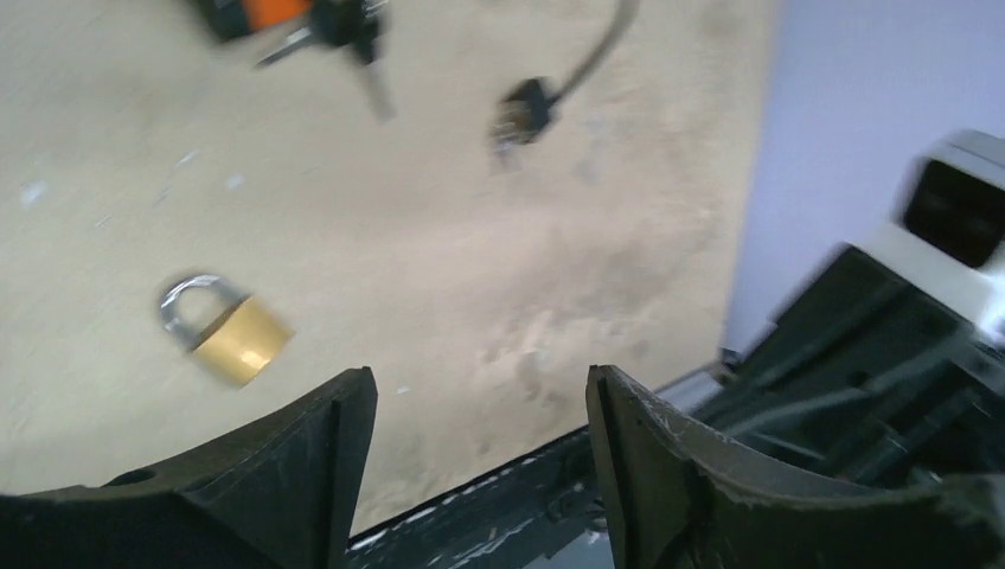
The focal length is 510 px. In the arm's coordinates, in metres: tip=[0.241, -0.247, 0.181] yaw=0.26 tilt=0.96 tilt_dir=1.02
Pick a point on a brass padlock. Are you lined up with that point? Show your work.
Brass padlock: pixel (245, 337)
Going straight down, the gripper lands at: (262, 285)
Offset right in the picture ≈ -0.014 m
Offset up in the picture ≈ -0.022 m
Picture right, in the arm's axes = (cos(yaw), sin(yaw)) = (cos(0.26), sin(0.26)) = (0.966, 0.257)
Picture up, in the arm's axes = (-sin(yaw), cos(yaw)) = (-0.257, 0.966)
Move = offset right × picture right + offset up × picture up = -0.014 × (0.966, 0.257) + (-0.022) × (-0.257, 0.966) = (-0.008, -0.025) m
Target = tip + move = (0.241, -0.247) + (-0.008, -0.025) = (0.233, -0.272) m
Distance to move = √((-0.008)² + (-0.025)²) = 0.026 m
Lined up (within 0.02 m)? 0.026 ≥ 0.02, so no
